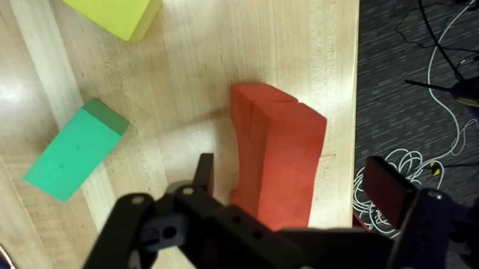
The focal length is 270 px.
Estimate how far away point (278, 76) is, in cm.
26.1
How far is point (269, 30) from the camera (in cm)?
24.5
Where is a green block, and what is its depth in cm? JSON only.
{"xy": [85, 141], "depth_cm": 20.9}
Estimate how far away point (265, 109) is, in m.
0.17
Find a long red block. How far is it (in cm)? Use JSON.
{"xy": [280, 127], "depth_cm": 15.9}
